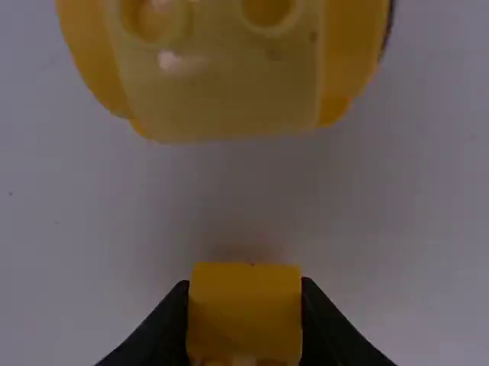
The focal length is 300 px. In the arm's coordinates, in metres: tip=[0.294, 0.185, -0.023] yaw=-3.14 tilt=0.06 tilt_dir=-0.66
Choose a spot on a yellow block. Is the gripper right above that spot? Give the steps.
Yellow block: at (244, 316)
Going straight down, the gripper lands at: (247, 296)
Offset right in the picture ≈ 0.000 m
Offset up in the picture ≈ 0.007 m, after correcting for the viewing angle (in raw pixels, the point is below the landing spot)
Picture right, in the arm's axes = (cos(yaw), sin(yaw)) = (cos(-3.14), sin(-3.14)) = (-1.000, -0.002)
Picture up, in the arm's axes = (-sin(yaw), cos(yaw)) = (0.002, -1.000)
Move = offset right * picture right + offset up * picture up = 0.000 * (-1.000, -0.002) + 0.007 * (0.002, -1.000) = (0.000, -0.007) m
Goal = tip + move = (0.294, 0.185) + (0.000, -0.007) = (0.294, 0.178) m
Distance to move = sqrt(0.000^2 + (-0.007)^2) = 0.007 m
Lined up (within 0.02 m)? 0.007 < 0.02, so yes
